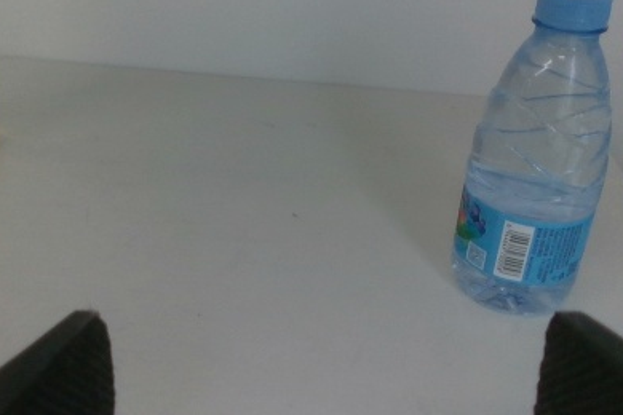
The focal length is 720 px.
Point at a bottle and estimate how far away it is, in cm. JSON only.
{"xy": [539, 155], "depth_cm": 34.3}
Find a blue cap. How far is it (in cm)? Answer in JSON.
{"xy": [574, 5], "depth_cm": 31.4}
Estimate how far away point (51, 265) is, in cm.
39.4
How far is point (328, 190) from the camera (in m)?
0.486
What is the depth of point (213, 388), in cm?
32.6
